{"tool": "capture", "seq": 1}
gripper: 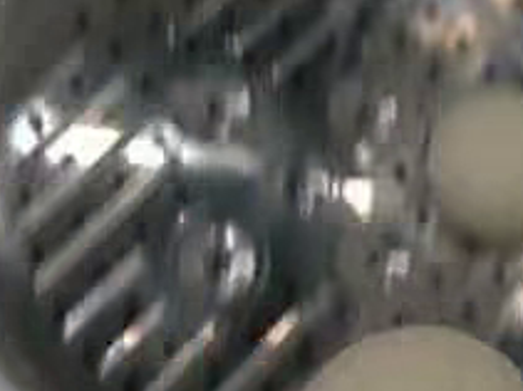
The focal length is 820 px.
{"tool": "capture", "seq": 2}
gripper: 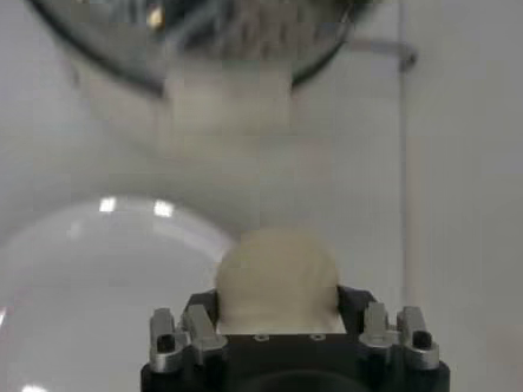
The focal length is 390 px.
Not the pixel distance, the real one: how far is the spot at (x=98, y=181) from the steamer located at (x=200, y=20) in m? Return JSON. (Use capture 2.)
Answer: {"estimate_m": 0.240}
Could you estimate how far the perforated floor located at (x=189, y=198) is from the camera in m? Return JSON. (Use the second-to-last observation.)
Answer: {"estimate_m": 0.388}
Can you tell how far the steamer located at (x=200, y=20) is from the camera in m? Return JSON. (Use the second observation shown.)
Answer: {"estimate_m": 0.230}
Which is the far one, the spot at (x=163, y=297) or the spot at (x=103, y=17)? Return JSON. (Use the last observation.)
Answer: {"estimate": "spot at (x=163, y=297)"}
